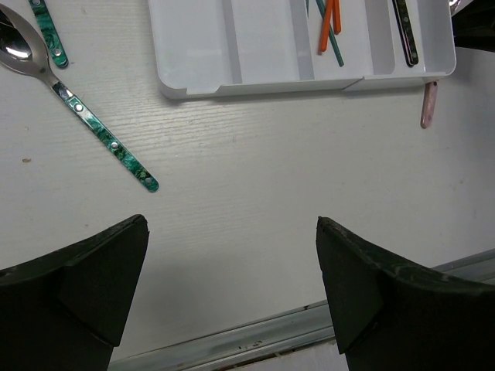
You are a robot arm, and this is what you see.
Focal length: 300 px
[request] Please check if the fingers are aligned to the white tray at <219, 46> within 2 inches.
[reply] yes
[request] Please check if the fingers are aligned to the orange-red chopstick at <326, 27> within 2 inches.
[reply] no
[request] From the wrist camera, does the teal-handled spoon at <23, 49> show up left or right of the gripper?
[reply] left
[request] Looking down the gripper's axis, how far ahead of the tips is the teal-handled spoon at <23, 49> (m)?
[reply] 0.182 meters.
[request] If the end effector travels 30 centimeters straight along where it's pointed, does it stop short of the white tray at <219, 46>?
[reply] no
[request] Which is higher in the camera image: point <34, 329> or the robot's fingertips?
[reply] The robot's fingertips.
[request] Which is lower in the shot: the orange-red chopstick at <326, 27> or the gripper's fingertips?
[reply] The gripper's fingertips.
